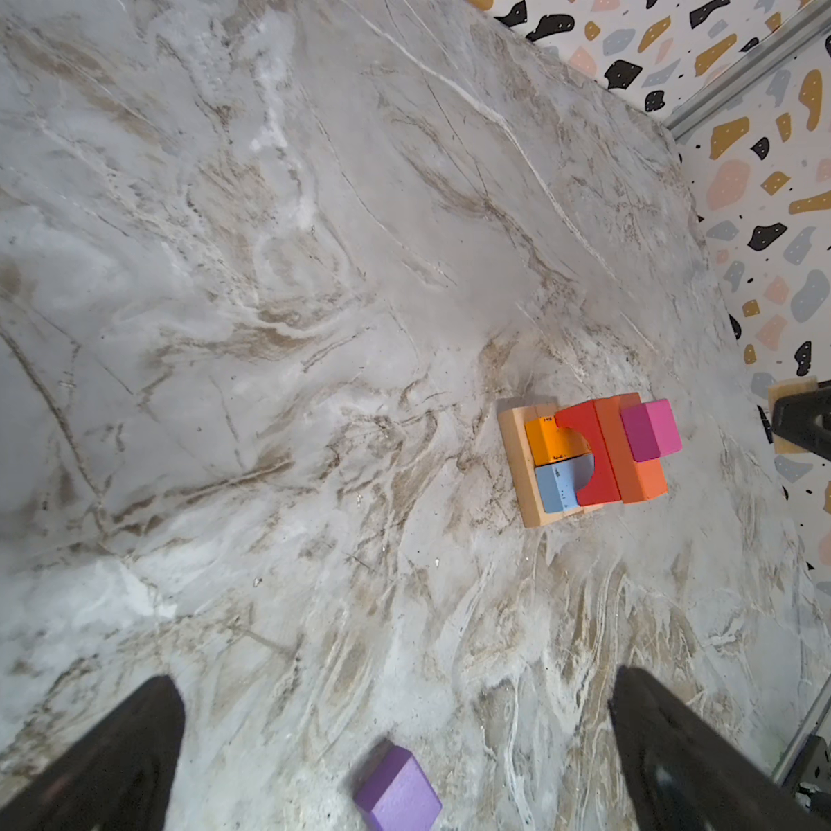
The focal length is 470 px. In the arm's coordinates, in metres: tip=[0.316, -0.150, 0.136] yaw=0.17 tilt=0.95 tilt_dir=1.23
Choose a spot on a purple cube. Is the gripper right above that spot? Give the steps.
Purple cube: at (396, 800)
Spot straight below the gripper: (223, 656)
Offset right in the picture ≈ 0.078 m
Offset up in the picture ≈ -0.059 m
Picture right, in the arm's axes = (cos(yaw), sin(yaw)) = (cos(0.17), sin(0.17)) = (0.986, 0.169)
Picture up, in the arm's axes = (-sin(yaw), cos(yaw)) = (-0.169, 0.986)
Move = offset right × picture right + offset up × picture up = 0.078 × (0.986, 0.169) + (-0.059) × (-0.169, 0.986) = (0.087, -0.045) m
Target = tip + move = (0.316, -0.150) + (0.087, -0.045) = (0.403, -0.195) m
Distance to move = √(0.087² + (-0.045)²) = 0.098 m
Lined up (within 0.02 m)? 0.098 ≥ 0.02, so no
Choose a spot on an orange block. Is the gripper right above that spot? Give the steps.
Orange block: at (640, 477)
Spot straight below the gripper: (223, 656)
Offset right in the picture ≈ 0.207 m
Offset up in the picture ≈ 0.081 m
Picture right, in the arm's axes = (cos(yaw), sin(yaw)) = (cos(0.17), sin(0.17)) = (0.986, 0.169)
Picture up, in the arm's axes = (-sin(yaw), cos(yaw)) = (-0.169, 0.986)
Move = offset right × picture right + offset up × picture up = 0.207 × (0.986, 0.169) + 0.081 × (-0.169, 0.986) = (0.190, 0.115) m
Target = tip + move = (0.316, -0.150) + (0.190, 0.115) = (0.506, -0.035) m
Distance to move = √(0.190² + 0.115²) = 0.222 m
Lined up (within 0.02 m)? 0.222 ≥ 0.02, so no
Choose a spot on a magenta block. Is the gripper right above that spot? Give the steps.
Magenta block: at (650, 420)
Spot straight below the gripper: (223, 656)
Offset right in the picture ≈ 0.197 m
Offset up in the picture ≈ 0.108 m
Picture right, in the arm's axes = (cos(yaw), sin(yaw)) = (cos(0.17), sin(0.17)) = (0.986, 0.169)
Picture up, in the arm's axes = (-sin(yaw), cos(yaw)) = (-0.169, 0.986)
Move = offset right × picture right + offset up × picture up = 0.197 × (0.986, 0.169) + 0.108 × (-0.169, 0.986) = (0.176, 0.140) m
Target = tip + move = (0.316, -0.150) + (0.176, 0.140) = (0.492, -0.010) m
Distance to move = √(0.176² + 0.140²) = 0.225 m
Lined up (within 0.02 m)? 0.225 ≥ 0.02, so no
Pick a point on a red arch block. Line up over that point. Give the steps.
Red arch block: at (576, 417)
Spot straight below the gripper: (223, 656)
Offset right in the picture ≈ 0.193 m
Offset up in the picture ≈ 0.122 m
Picture right, in the arm's axes = (cos(yaw), sin(yaw)) = (cos(0.17), sin(0.17)) = (0.986, 0.169)
Picture up, in the arm's axes = (-sin(yaw), cos(yaw)) = (-0.169, 0.986)
Move = offset right × picture right + offset up × picture up = 0.193 × (0.986, 0.169) + 0.122 × (-0.169, 0.986) = (0.170, 0.153) m
Target = tip + move = (0.316, -0.150) + (0.170, 0.153) = (0.486, 0.003) m
Distance to move = √(0.170² + 0.153²) = 0.229 m
Already lined up (within 0.02 m)? 0.229 ≥ 0.02, so no
